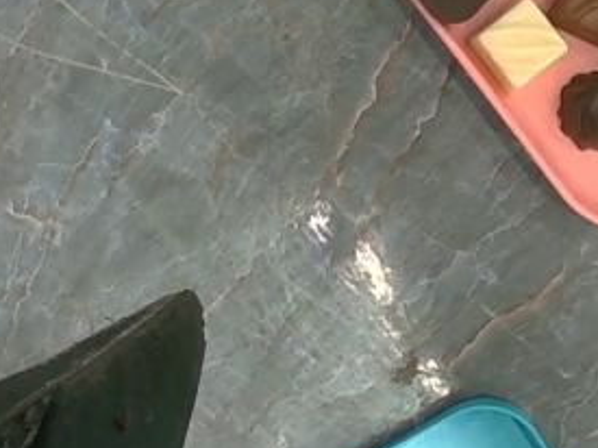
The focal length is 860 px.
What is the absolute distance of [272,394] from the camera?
328 mm

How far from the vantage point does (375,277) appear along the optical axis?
0.317 metres

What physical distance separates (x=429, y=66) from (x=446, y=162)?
0.035 meters

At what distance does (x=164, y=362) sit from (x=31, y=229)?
0.703 feet

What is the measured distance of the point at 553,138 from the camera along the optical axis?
0.972ft

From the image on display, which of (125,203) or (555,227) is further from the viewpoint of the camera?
(125,203)

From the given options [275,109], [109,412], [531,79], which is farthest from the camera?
[275,109]

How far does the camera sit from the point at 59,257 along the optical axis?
1.096ft

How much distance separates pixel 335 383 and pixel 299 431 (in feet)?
0.077

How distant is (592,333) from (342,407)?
0.098 metres

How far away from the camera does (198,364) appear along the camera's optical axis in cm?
15.3

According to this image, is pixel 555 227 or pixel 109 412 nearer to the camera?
pixel 109 412

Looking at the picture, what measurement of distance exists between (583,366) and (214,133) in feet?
0.531

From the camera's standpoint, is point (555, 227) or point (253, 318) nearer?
point (555, 227)

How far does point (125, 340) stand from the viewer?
0.122m

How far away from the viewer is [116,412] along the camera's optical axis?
11.7cm

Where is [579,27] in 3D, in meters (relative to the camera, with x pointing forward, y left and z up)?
(0.278, -0.095, 0.067)

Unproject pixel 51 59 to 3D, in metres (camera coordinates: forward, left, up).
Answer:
(0.325, 0.088, 0.059)

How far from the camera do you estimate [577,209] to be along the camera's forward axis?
0.288 meters

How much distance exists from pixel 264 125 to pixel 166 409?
0.626ft

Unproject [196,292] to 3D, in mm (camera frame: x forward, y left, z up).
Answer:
(328, 37, -25)

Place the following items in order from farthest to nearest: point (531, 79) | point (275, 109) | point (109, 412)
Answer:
point (275, 109) > point (531, 79) > point (109, 412)

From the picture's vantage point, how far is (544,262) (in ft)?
1.004
